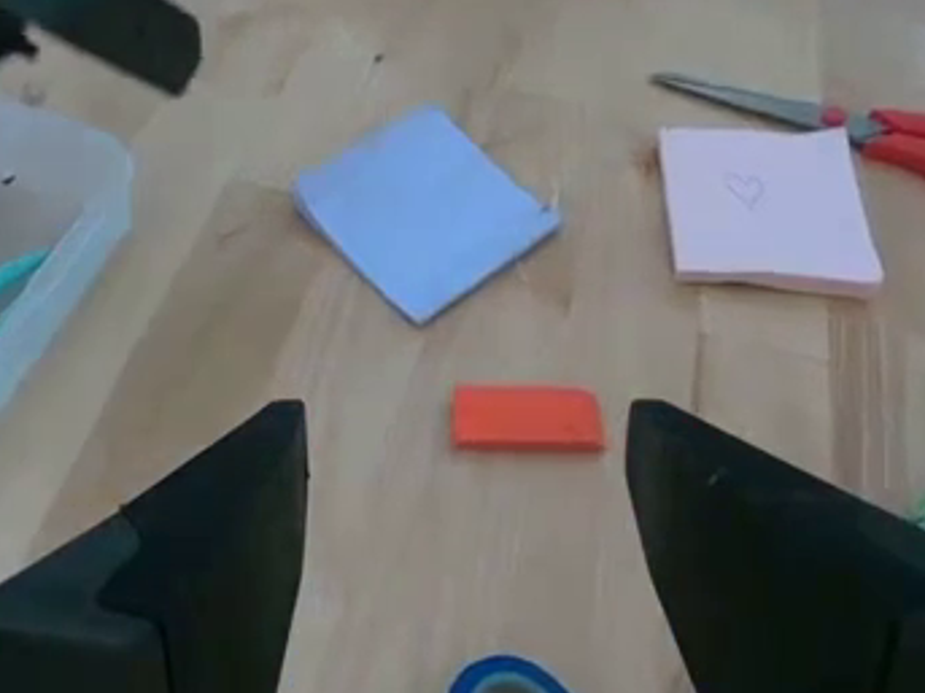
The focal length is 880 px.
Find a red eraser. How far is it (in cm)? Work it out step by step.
Position in the image: (508, 416)
Edge pixels: (454, 419), (600, 419)
Span in pixels = 600 − 454 = 146 px
Physical span ≈ 4.8 cm
Distance from the camera = focal length × physical span / span in pixels = 880 × 4.8 / 146 = 28.9 cm
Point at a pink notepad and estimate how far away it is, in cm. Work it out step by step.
Position in the image: (767, 206)
Edge pixels: (670, 213), (864, 213)
Span in pixels = 864 − 670 = 194 px
Physical span ≈ 7.4 cm
Distance from the camera = focal length × physical span / span in pixels = 880 × 7.4 / 194 = 33.6 cm
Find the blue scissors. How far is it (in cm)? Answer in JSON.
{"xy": [502, 672], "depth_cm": 23.4}
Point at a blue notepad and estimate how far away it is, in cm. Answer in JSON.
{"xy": [424, 214], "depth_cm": 33.7}
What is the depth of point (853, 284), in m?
0.319
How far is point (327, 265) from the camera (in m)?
0.326
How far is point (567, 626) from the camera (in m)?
0.249
